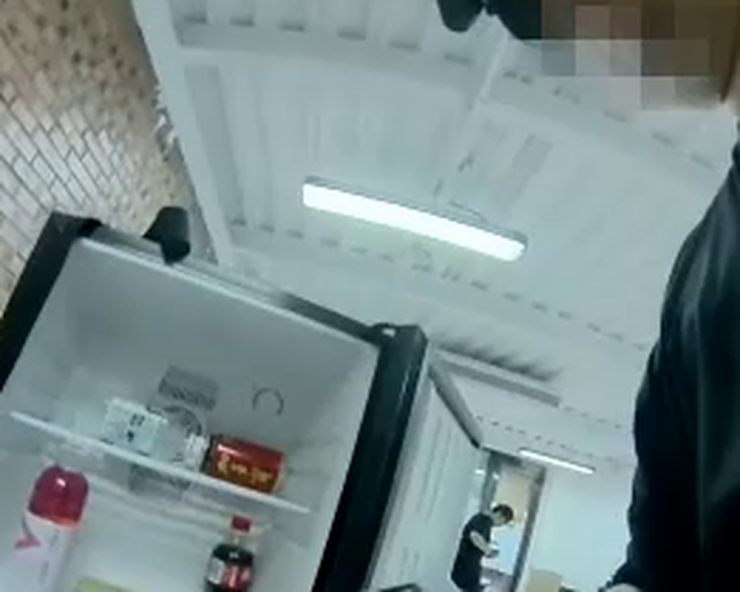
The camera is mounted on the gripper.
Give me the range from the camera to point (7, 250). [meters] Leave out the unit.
1.04
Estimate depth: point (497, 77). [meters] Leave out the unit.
2.00
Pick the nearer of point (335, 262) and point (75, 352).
point (75, 352)
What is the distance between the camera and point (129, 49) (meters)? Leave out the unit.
1.49
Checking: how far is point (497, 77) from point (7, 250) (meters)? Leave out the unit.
2.07
